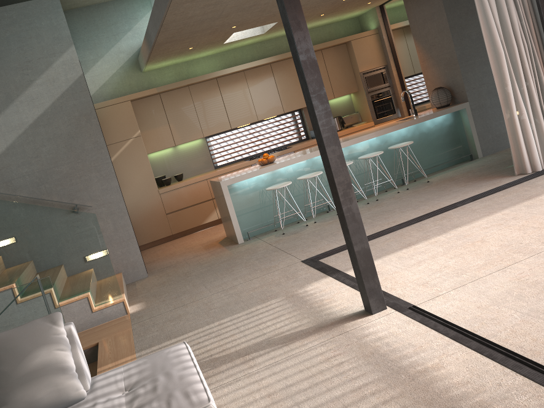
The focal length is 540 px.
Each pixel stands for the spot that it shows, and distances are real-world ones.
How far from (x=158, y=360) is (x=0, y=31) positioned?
515cm

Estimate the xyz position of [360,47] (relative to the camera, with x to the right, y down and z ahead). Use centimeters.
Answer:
(166, -293, 1005)

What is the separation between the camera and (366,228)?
20.9 feet

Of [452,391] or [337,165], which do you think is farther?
[337,165]

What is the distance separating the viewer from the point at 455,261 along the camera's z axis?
4.61 m

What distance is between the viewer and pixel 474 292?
12.8 ft

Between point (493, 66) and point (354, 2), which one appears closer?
point (493, 66)

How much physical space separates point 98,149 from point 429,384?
17.3 ft

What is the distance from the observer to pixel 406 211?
260 inches

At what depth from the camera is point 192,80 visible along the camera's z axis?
9.19 metres

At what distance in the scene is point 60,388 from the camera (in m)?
2.95

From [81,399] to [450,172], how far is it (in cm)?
652

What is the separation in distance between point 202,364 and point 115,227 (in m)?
3.51

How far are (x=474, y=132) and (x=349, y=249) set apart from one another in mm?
5405

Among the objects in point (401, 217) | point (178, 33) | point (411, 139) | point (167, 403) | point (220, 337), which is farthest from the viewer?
point (411, 139)

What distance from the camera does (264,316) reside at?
4.58 meters

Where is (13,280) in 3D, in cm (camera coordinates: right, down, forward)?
(-261, 77, 551)

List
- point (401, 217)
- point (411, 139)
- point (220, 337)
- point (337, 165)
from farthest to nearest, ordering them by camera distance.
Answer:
1. point (411, 139)
2. point (401, 217)
3. point (220, 337)
4. point (337, 165)

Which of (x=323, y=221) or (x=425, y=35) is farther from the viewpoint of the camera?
(x=425, y=35)

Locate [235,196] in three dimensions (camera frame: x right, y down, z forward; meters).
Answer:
(-0.51, -0.11, 7.64)

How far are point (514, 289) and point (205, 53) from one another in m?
7.10

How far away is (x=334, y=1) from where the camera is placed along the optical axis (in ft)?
26.5

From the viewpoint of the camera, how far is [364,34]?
1006cm
